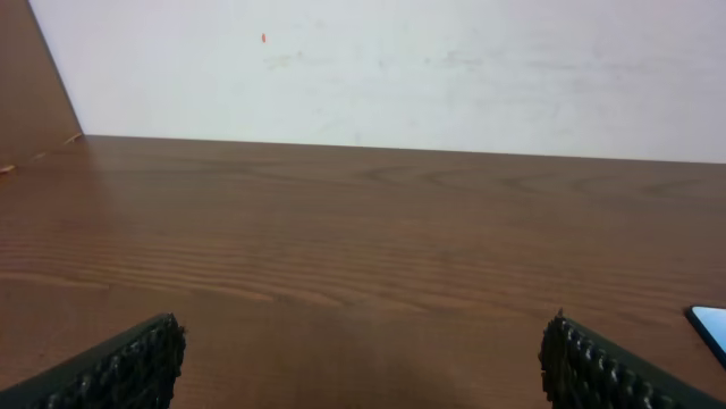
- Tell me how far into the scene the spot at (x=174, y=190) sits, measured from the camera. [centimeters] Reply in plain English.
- Along the camera's viewing axis, the spot at (x=174, y=190) is 48.8 centimetres out.
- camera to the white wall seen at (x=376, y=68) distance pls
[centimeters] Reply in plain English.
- The white wall seen at (x=376, y=68) sits 54.7 centimetres from the camera.
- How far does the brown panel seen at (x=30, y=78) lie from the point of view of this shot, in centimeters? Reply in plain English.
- The distance from the camera to the brown panel seen at (x=30, y=78) is 55.4 centimetres.
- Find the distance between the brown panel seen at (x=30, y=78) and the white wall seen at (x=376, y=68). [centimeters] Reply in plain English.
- The brown panel seen at (x=30, y=78) and the white wall seen at (x=376, y=68) sit about 52.5 centimetres from each other.
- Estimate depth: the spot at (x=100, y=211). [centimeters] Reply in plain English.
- From the lens, the spot at (x=100, y=211) is about 44.0 centimetres away.
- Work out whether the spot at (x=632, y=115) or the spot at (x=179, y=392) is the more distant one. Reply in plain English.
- When the spot at (x=632, y=115) and the spot at (x=179, y=392) are compared by camera distance, the farther is the spot at (x=632, y=115).
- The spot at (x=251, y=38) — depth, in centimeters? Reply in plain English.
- The depth of the spot at (x=251, y=38) is 53.8 centimetres.
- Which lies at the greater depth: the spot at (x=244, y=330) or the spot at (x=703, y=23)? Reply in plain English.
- Between the spot at (x=703, y=23) and the spot at (x=244, y=330), the one that lies farther from the camera is the spot at (x=703, y=23).
